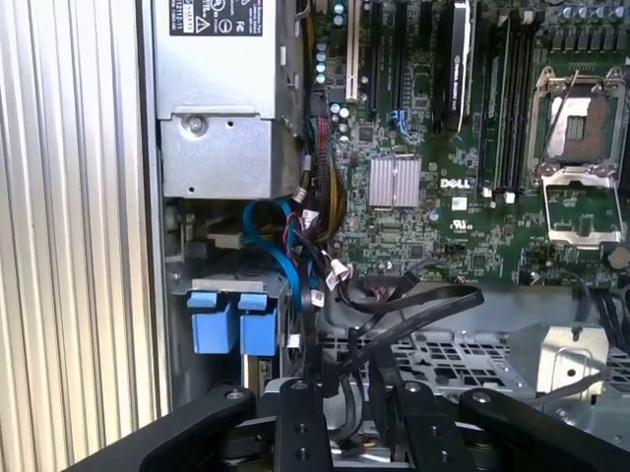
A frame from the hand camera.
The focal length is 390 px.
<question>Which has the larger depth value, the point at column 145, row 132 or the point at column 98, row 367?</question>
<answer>point at column 98, row 367</answer>
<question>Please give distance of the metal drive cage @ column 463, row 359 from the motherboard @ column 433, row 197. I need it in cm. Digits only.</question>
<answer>14.7</answer>
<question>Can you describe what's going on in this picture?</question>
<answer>The view looks down into an open desktop computer case, with a circuit board at the upper right and a metal power supply box at the upper left. Bundles of cables run through the middle, and a ridged metallic surface lies along the left side. Black gripper parts reach in from the bottom edge.</answer>
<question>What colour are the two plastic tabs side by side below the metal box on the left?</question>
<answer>They are blue.</answer>
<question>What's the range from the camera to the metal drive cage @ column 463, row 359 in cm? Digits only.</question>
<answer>34.3</answer>
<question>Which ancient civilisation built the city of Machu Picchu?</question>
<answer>The Inca built Machu Picchu.</answer>
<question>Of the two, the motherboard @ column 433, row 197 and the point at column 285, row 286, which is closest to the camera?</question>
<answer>point at column 285, row 286</answer>
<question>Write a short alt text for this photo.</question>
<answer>Robot gripper over an open computer case</answer>
